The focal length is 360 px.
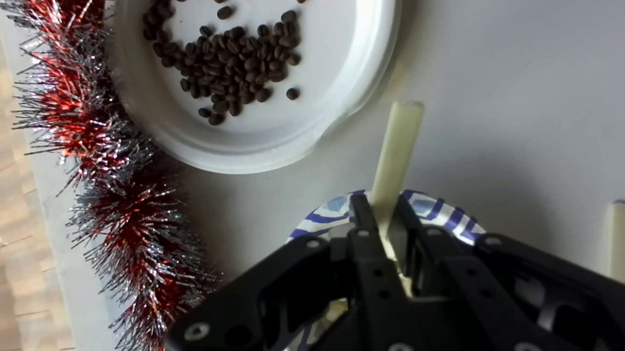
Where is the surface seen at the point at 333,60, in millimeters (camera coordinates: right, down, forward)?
(13, -82, 250)

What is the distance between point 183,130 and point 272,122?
6.8 cm

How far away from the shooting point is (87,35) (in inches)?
10.35

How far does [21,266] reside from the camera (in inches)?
61.66

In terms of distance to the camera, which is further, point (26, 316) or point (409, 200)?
point (26, 316)

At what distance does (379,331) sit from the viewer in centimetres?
7.4

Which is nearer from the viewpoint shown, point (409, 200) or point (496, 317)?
point (496, 317)

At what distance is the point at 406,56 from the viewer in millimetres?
239

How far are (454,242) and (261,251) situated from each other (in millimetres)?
175

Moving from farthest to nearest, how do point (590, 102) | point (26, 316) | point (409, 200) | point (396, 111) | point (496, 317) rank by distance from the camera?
1. point (26, 316)
2. point (590, 102)
3. point (409, 200)
4. point (396, 111)
5. point (496, 317)

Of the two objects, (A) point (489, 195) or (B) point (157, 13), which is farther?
(B) point (157, 13)

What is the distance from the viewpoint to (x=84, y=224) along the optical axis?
251 mm

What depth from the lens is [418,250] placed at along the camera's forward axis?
0.13 metres

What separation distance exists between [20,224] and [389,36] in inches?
75.13

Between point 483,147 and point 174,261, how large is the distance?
22.2 centimetres

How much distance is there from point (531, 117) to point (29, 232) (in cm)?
192.2

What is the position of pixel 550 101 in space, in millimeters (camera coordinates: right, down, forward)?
(142, -46, 216)

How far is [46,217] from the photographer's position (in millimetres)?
329

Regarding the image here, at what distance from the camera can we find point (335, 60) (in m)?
0.25

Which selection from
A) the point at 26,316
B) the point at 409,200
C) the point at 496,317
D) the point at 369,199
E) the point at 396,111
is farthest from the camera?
the point at 26,316

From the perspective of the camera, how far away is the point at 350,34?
9.68 inches

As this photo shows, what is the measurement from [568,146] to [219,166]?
223 mm

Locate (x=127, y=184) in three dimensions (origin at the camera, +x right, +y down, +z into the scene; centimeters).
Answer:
(-13.3, 0.4, 25.6)
